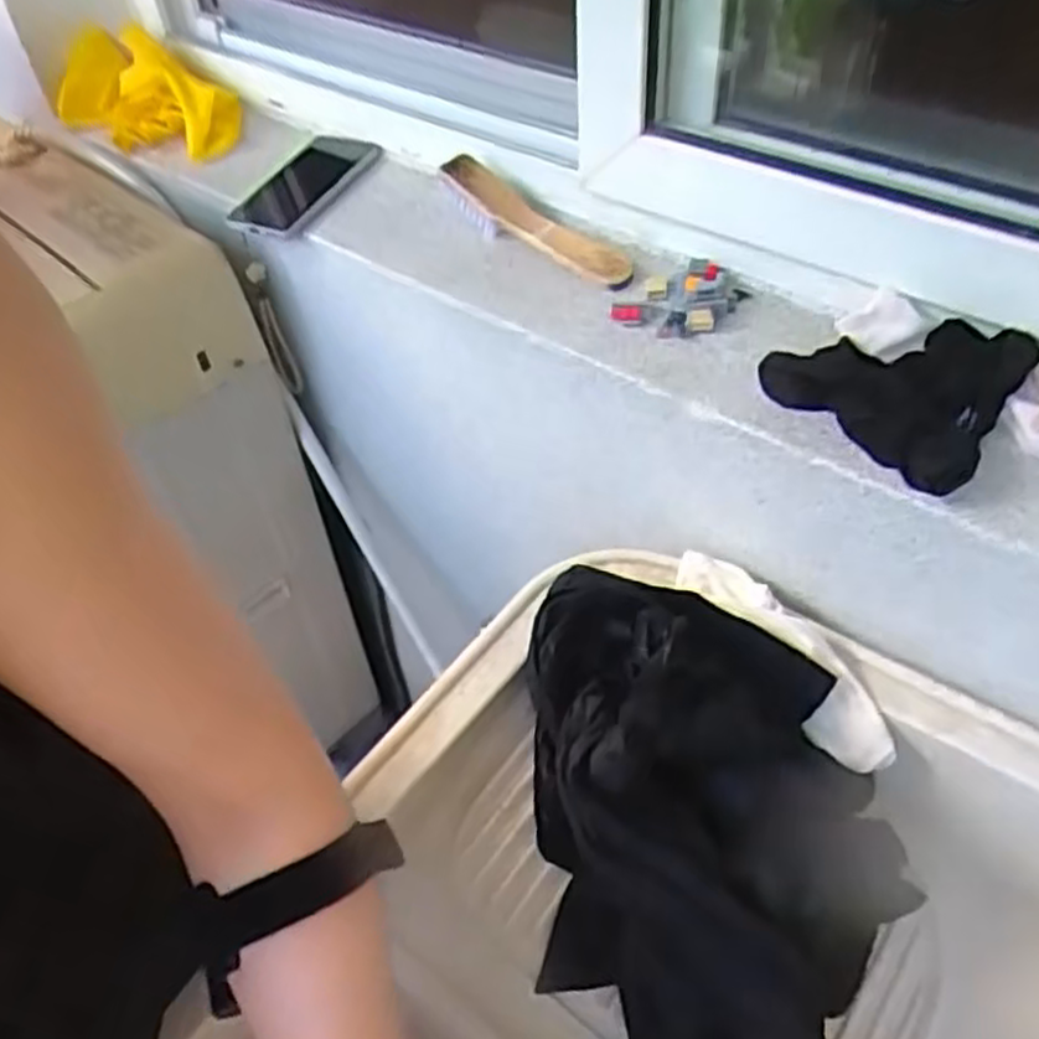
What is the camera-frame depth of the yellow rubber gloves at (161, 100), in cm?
97.5
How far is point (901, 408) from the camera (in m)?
0.60
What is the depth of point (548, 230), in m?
0.76
